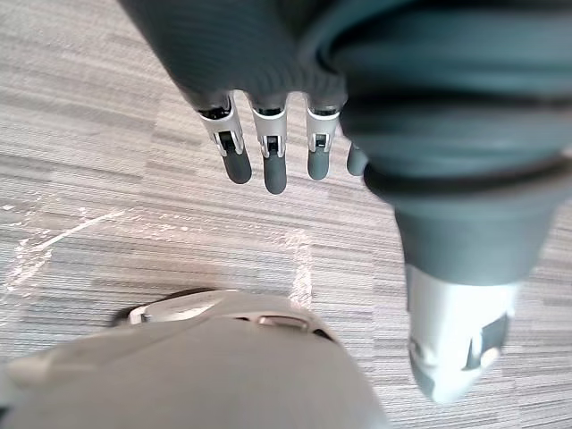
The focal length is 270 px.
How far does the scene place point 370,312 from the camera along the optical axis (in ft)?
2.102

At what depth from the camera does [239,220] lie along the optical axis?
22.52 inches

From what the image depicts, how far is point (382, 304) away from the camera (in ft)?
2.151

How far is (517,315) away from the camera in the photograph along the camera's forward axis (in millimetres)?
809

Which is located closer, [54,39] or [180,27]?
[180,27]

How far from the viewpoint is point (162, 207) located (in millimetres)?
527

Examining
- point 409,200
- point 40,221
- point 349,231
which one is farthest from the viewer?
point 349,231

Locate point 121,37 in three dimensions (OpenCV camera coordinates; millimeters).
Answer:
(-363, -390, 563)

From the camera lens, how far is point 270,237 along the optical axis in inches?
23.20

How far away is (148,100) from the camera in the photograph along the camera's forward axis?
1.825 ft

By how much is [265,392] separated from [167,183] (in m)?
0.471

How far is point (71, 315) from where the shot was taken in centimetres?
45.2

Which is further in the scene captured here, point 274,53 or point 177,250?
point 177,250

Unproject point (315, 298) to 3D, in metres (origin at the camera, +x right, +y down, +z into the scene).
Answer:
(0.048, 0.169, 0.600)

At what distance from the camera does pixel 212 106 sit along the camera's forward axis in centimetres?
10.4

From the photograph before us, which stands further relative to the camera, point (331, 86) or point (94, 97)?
point (94, 97)

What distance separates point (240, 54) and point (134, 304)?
21.02 inches

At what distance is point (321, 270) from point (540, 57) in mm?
595

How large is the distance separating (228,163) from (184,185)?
16.98 inches

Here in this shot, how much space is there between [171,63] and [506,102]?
0.076 metres

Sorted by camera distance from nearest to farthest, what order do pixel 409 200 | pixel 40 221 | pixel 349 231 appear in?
pixel 409 200 → pixel 40 221 → pixel 349 231

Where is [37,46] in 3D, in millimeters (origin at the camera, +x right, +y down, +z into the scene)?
(-496, -338, 507)

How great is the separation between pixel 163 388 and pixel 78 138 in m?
0.534
